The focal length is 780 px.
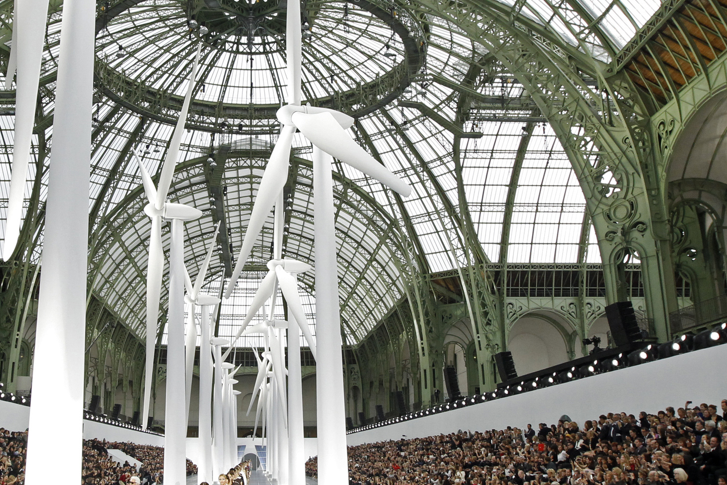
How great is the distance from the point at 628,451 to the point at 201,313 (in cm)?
2391

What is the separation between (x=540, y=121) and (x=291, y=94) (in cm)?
4088

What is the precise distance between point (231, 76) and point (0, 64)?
19236 mm

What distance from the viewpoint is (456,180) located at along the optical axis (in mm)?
62851

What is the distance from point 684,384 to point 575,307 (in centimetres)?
4168

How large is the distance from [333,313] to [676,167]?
30.5m

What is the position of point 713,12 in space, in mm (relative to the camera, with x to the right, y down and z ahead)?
(15759, -10490, 37286)

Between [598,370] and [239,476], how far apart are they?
58.2 ft

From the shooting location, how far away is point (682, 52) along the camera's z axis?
1600 inches

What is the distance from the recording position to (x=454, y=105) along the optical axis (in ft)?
201

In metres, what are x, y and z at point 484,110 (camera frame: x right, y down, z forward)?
(8.92, -9.98, 59.55)

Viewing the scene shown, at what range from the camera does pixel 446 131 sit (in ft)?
211

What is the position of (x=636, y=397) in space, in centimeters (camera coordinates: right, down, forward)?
(1048, 602, 3198)

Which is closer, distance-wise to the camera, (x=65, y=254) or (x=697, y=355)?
(x=65, y=254)

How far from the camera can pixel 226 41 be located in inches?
2205

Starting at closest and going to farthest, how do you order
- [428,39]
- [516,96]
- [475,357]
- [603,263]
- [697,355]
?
[697,355], [603,263], [428,39], [516,96], [475,357]

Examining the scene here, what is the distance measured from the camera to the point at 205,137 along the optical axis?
226 ft

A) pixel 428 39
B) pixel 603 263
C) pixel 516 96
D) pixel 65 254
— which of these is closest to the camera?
pixel 65 254

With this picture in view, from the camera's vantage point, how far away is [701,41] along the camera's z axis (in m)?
39.3

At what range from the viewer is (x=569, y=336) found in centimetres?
7062

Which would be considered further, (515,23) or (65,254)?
(515,23)

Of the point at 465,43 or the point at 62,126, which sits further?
the point at 465,43

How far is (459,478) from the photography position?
34704mm
